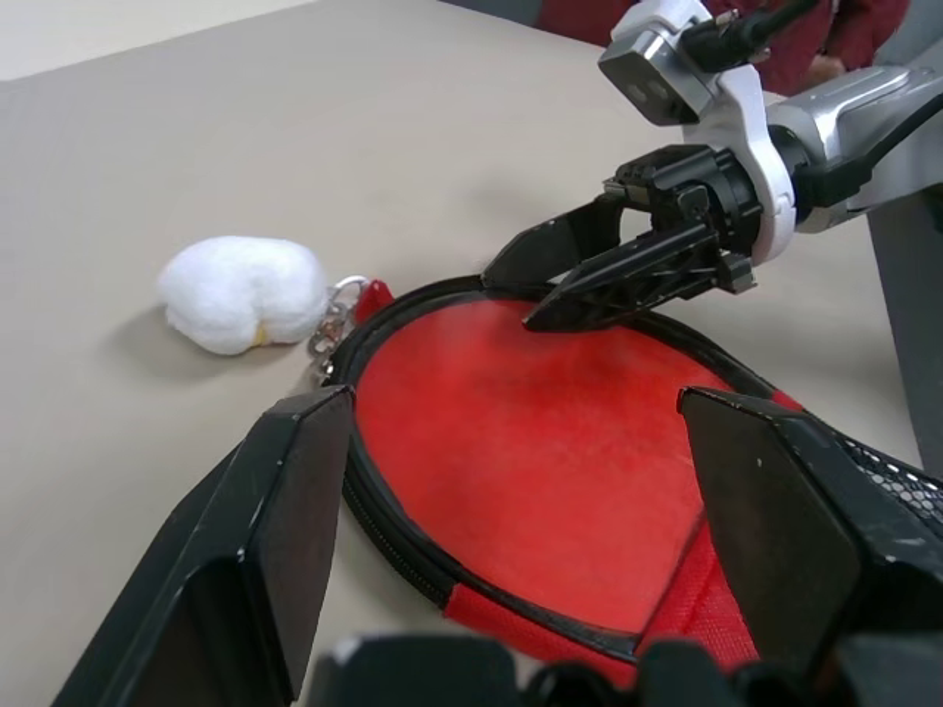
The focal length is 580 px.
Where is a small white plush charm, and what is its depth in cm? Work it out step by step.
Location: (237, 293)
Endpoints: (167, 307), (324, 276)
Apparent size = √((324 - 167)² + (307 - 276)²) = 160 px
Actual size ≈ 6.0 cm
Distance = focal length × actual size / apparent size = 580 × 6.0 / 160 = 21.8 cm
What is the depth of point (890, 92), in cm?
23.3
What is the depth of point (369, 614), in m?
0.174
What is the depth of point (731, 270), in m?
0.218
